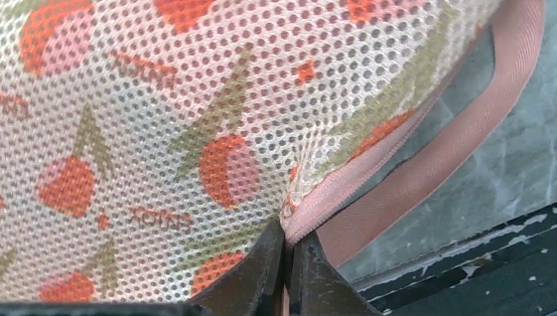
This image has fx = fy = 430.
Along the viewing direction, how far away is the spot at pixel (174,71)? 5.3 in
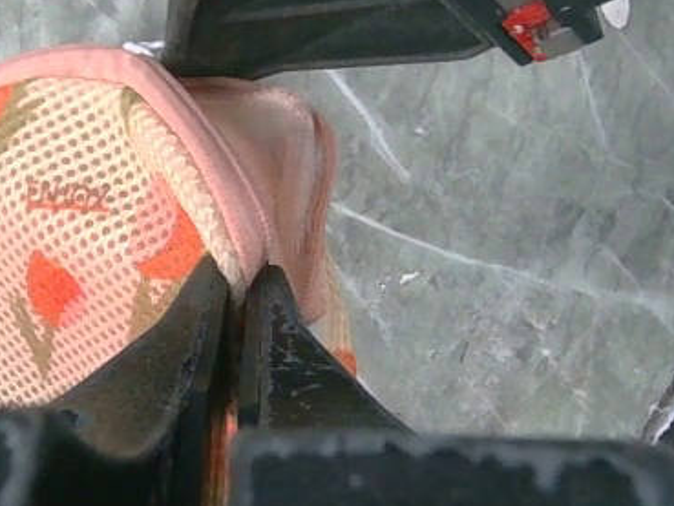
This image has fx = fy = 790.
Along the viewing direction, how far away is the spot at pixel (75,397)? 3.3 in
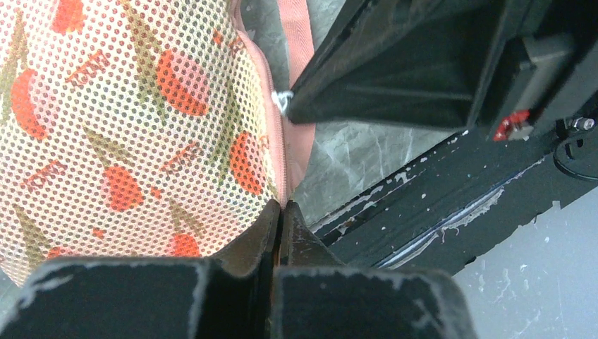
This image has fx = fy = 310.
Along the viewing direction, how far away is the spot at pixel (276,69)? 7.6 in
